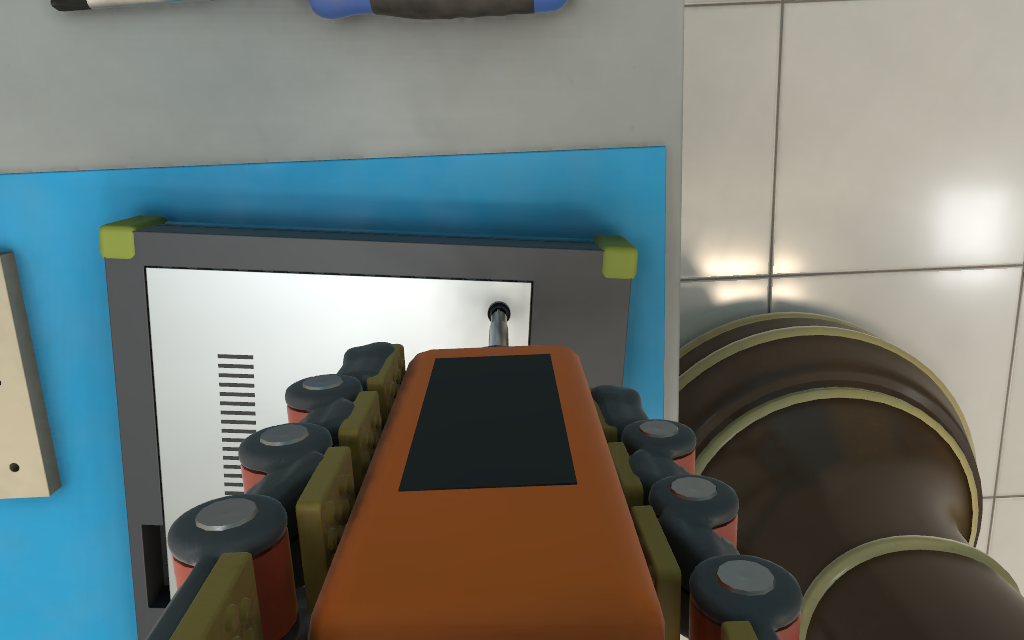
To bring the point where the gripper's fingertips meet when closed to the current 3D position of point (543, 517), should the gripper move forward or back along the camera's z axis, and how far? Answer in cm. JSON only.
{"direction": "back", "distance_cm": 6.4}

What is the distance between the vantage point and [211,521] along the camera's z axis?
98mm

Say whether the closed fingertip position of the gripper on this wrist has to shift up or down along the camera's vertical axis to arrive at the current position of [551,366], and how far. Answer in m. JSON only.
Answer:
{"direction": "up", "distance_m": 0.021}

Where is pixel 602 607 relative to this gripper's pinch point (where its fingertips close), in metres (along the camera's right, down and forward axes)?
(0.013, 0.001, -0.081)

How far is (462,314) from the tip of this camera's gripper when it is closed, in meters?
0.14

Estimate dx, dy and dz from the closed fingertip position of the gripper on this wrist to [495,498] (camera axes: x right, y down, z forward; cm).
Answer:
(0.1, -0.6, -5.8)

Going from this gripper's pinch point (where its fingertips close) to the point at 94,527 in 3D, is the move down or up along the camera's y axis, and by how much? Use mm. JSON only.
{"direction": "down", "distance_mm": 66}

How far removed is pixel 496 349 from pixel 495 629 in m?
0.10

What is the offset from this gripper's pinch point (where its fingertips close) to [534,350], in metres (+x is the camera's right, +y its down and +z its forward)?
(0.009, -0.024, 0.011)

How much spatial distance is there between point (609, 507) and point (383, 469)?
0.120 ft

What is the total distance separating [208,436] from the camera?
0.31m

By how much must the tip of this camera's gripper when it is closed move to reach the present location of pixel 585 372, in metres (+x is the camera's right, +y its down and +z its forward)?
(0.033, -0.010, 0.144)

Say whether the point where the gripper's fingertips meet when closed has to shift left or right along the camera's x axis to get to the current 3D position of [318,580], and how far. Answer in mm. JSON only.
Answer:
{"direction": "left", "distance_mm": 24}

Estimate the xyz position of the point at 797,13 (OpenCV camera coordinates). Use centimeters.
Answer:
(41.3, -44.4, 110.5)

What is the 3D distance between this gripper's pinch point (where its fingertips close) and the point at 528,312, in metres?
0.14

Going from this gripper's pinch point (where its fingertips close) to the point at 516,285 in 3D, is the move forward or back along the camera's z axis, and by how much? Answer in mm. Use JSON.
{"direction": "forward", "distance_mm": 135}

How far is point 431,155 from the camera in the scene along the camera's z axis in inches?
12.68

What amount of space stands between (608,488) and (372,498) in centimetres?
3.4

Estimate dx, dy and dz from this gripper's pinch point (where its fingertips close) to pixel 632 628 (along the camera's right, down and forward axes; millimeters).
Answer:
(17, 3, -82)

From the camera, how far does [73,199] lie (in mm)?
321
